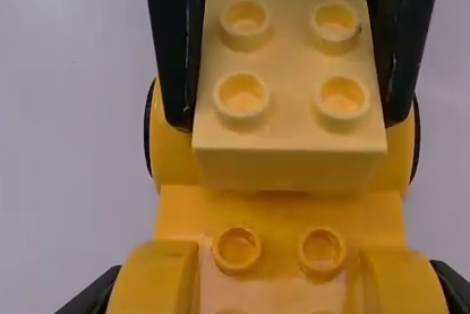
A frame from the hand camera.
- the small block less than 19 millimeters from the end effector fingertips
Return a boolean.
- False
